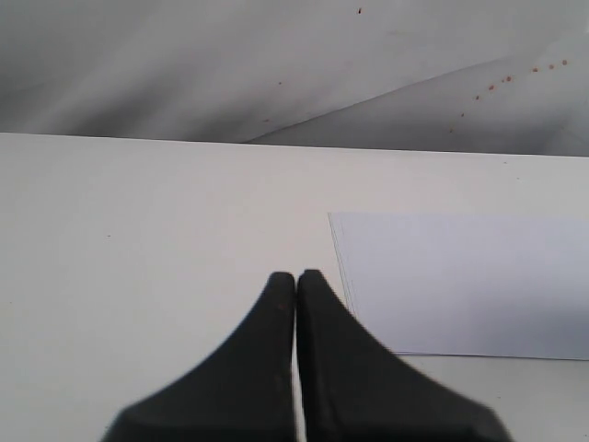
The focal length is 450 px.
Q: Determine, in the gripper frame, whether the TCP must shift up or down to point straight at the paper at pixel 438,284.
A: Down
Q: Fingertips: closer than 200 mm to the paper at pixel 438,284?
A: No
